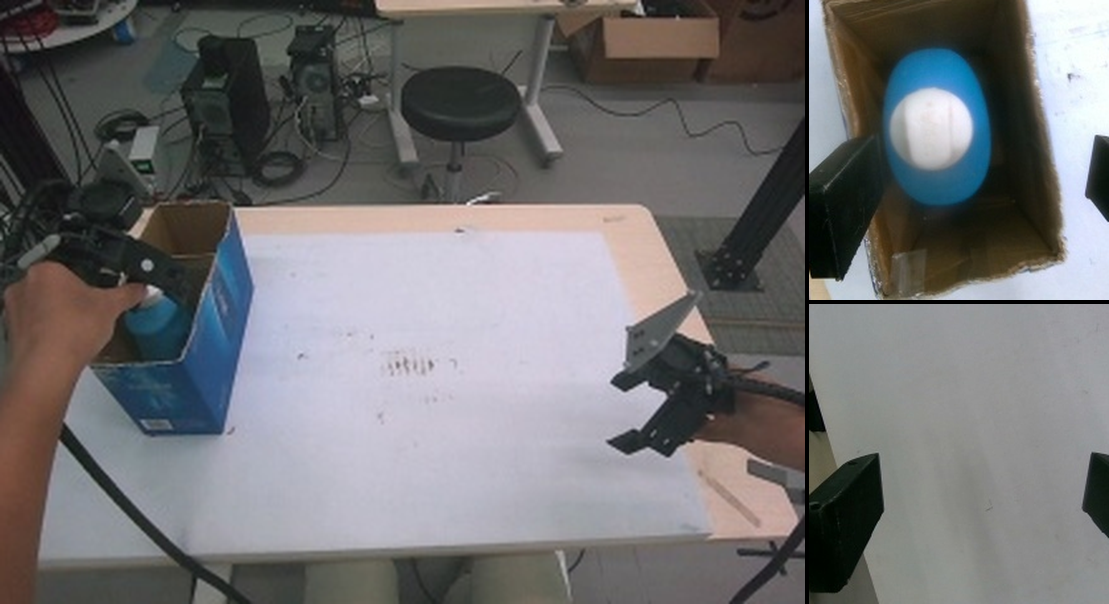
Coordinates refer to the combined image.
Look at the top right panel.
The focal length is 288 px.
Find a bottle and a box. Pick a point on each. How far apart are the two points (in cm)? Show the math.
Bottle: pixel (936, 126), depth ≈ 10.3 cm
Box: pixel (1037, 142), depth ≈ 14.7 cm
Offset across the image ≈ 4.8 cm
Depth offset = 14.7 − 10.3 = 4.4 cm
Total distance = √(offset across the image² + depth offset²) = √(4.8² + 4.4²) = 6.5 cm
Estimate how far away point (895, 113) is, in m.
0.111
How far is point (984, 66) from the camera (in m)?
0.281
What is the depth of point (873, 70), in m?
0.200
